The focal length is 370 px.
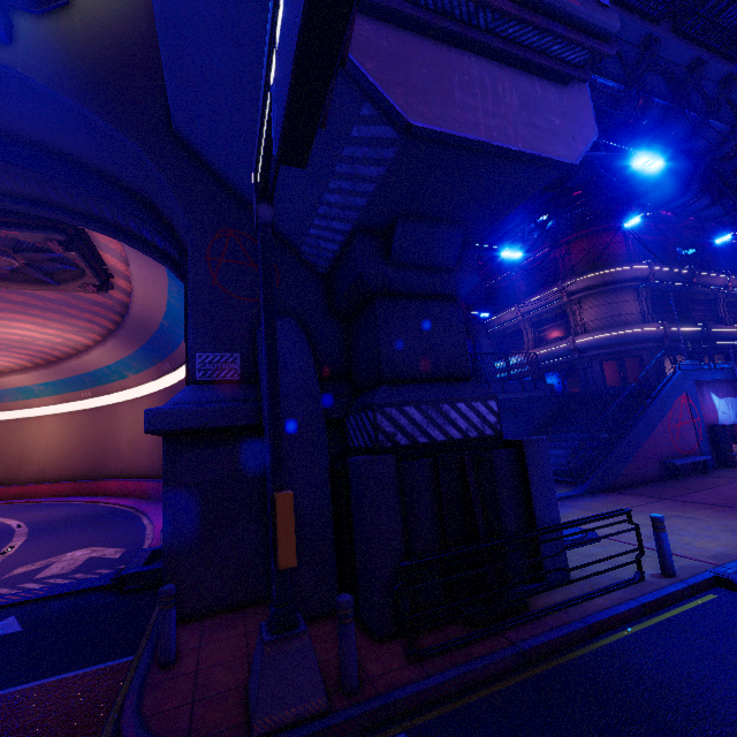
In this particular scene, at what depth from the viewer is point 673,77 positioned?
1023 cm

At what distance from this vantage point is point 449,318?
823cm

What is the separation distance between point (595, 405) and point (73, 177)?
24.5 meters

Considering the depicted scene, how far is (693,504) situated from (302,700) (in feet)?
42.6

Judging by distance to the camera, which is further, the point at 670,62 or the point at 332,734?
the point at 670,62

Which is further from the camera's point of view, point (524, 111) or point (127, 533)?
point (127, 533)

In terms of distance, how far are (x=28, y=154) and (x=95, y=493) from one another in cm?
2945

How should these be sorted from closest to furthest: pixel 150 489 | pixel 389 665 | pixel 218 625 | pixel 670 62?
pixel 389 665, pixel 218 625, pixel 670 62, pixel 150 489

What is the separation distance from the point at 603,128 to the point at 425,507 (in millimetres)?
12045

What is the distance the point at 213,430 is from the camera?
745 centimetres

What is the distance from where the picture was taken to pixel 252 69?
6.02 meters

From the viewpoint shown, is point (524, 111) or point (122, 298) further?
point (122, 298)

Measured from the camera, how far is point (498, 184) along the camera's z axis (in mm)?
6531

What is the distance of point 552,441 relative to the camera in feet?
65.2

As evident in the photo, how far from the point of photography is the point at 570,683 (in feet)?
15.1

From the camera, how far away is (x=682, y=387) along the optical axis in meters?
17.5

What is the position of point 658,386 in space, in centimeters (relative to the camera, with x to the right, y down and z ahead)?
(1471, 91, 1872)

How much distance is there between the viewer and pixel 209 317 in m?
8.41

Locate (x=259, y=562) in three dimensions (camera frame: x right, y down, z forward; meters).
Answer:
(-2.20, 3.92, 7.44)

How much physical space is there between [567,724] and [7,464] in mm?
48800

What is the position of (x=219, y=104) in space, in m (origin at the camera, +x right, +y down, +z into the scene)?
(-2.89, -5.12, 7.13)

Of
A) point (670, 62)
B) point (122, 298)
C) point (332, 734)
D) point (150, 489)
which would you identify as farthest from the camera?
point (150, 489)

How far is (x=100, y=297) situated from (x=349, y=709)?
23.0m
